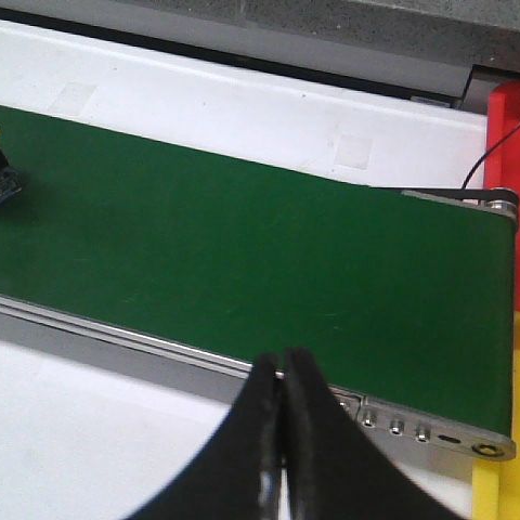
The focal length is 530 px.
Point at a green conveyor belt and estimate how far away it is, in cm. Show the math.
Position in the image: (215, 254)
Edges: (24, 191), (510, 327)
Span in the image = sqrt((510 - 24)**2 + (327 - 191)**2) = 505 px
True span ~ 31.4 cm
Distance = focal length * true span / span in the image = 530 * 31.4 / 505 = 33.0 cm
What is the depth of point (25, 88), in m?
0.531
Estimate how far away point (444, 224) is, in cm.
34.6
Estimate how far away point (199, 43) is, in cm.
55.0
